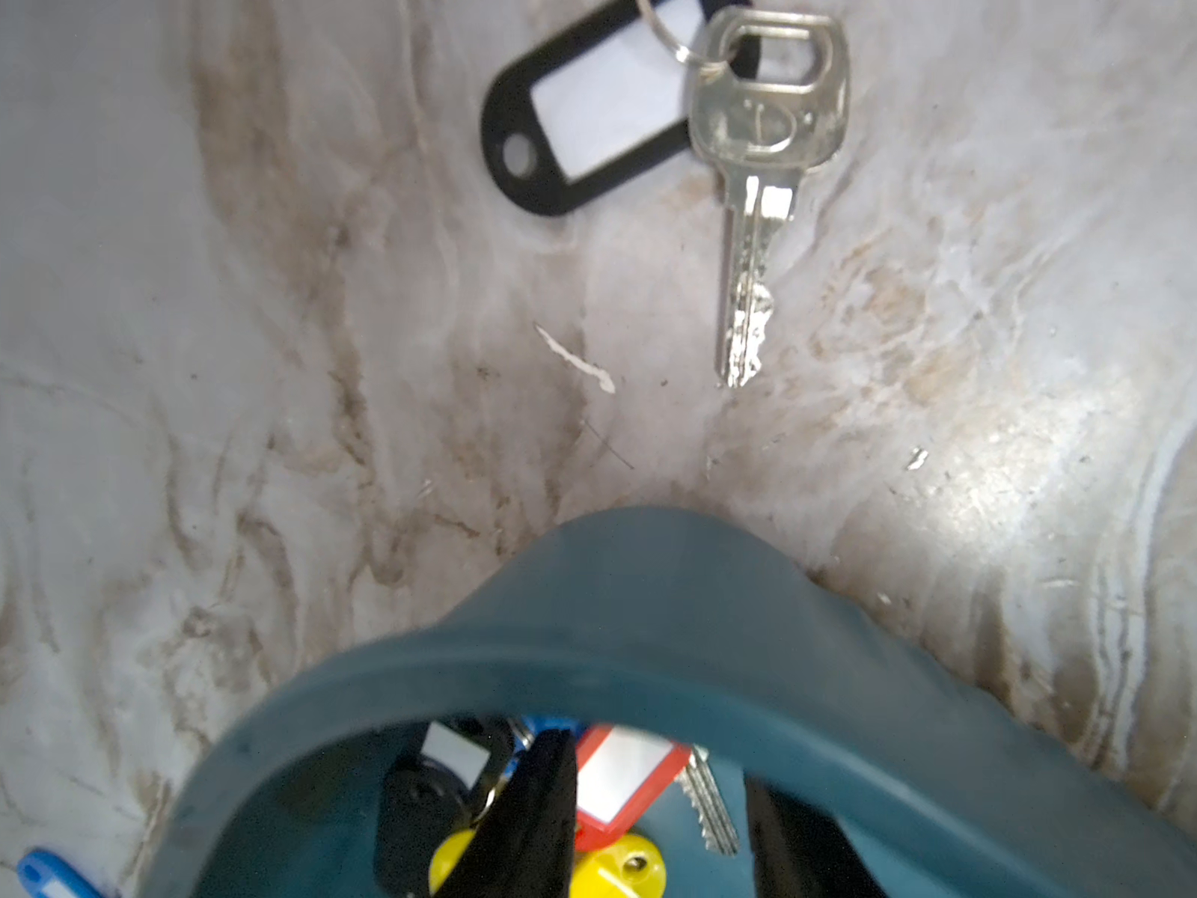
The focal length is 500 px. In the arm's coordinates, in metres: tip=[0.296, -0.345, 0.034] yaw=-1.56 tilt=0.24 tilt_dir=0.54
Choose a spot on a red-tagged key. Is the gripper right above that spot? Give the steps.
Red-tagged key: at (624, 776)
Where the gripper would land: (675, 674)
Offset right in the image: about -0.011 m
Offset up in the image: about -0.019 m
Image right, in the arm's axes = (cos(yaw), sin(yaw)) = (cos(-1.56), sin(-1.56)) = (0.011, -1.000)
Image up, in the arm's axes = (-sin(yaw), cos(yaw)) = (1.000, 0.011)
Move = offset right * image right + offset up * image up = -0.011 * (0.011, -1.000) + (-0.019) * (1.000, 0.011) = (-0.019, 0.011) m
Target = tip + move = (0.296, -0.345) + (-0.019, 0.011) = (0.277, -0.334) m
Length of the move = sqrt((-0.019)^2 + 0.011^2) = 0.022 m
Lined up (within 0.02 m)? 0.022 >= 0.02, so no
